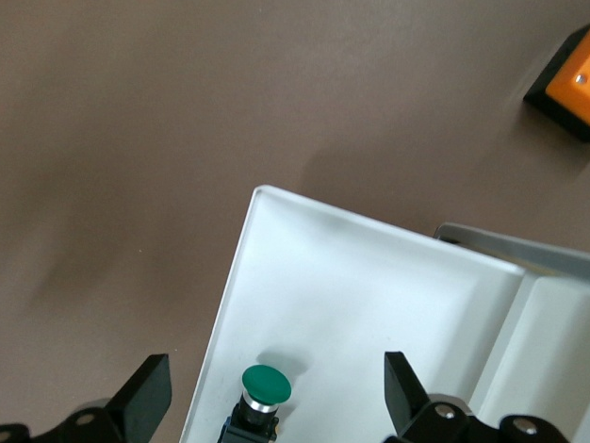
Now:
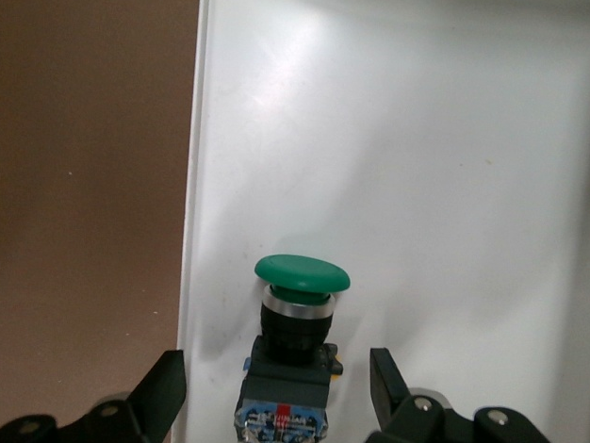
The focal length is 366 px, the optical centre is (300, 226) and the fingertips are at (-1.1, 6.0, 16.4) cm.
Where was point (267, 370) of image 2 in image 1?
[236, 431]
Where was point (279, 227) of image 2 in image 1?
[262, 348]
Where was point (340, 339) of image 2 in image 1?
[282, 416]
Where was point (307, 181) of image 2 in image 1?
[283, 327]
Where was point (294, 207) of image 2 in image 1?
[273, 339]
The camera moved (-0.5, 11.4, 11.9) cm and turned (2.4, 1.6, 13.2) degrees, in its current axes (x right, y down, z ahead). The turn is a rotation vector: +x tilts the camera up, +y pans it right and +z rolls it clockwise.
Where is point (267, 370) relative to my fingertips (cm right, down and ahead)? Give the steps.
Match in image 1: (236, 431)
Lens distortion: small
Without the rotation = (236, 431) rotated by (-2.4, -1.6, -13.2) degrees = (276, 463)
Parallax in y = 463 - 370 = 93 px
Pixels from centre = 463 - 226 = 237 px
Depth = (focal length · move down - pixels from centre · move ahead) / parallax = (366 · 11.4 - 237 · 11.9) / 93 = (4172.4 - 2820.3) / 93 = 1352.1 / 93 = 14.5 cm
Right of the camera = (x - centre x) · depth / focal length = (267 - 300) · 14.5 / 366 = -1.3 cm
Down from the camera = (y - centre y) · depth / focal length = (370 - 226) · 14.5 / 366 = 5.7 cm
Offset = (right, down, depth) - fingertips = (-1.3, 5.7, 14.5) - (-1.1, 6.0, 16.4) = (-0.2, -0.3, -1.9) cm
Would the fingertips close on that exact spot? yes
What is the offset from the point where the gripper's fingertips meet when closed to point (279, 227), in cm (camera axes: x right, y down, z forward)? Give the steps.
Match in image 1: (262, 348)
Lens distortion: small
Without the rotation = (262, 348) rotated by (-2.4, -1.6, -13.2) degrees = (282, 372)
Parallax in y = 372 - 227 = 145 px
Pixels from centre = 372 - 226 = 146 px
Depth = (focal length · move down - pixels from centre · move ahead) / parallax = (366 · 11.4 - 146 · 11.9) / 145 = (4172.4 - 1737.4) / 145 = 2435 / 145 = 16.8 cm
Right of the camera = (x - centre x) · depth / focal length = (279 - 300) · 16.8 / 366 = -1.0 cm
Down from the camera = (y - centre y) · depth / focal length = (227 - 226) · 16.8 / 366 = 0.0 cm
Offset = (right, down, depth) - fingertips = (-1.0, 0.0, 16.8) - (-1.1, 6.0, 16.4) = (0.1, -6.0, 0.4) cm
Would the fingertips close on that exact spot? no
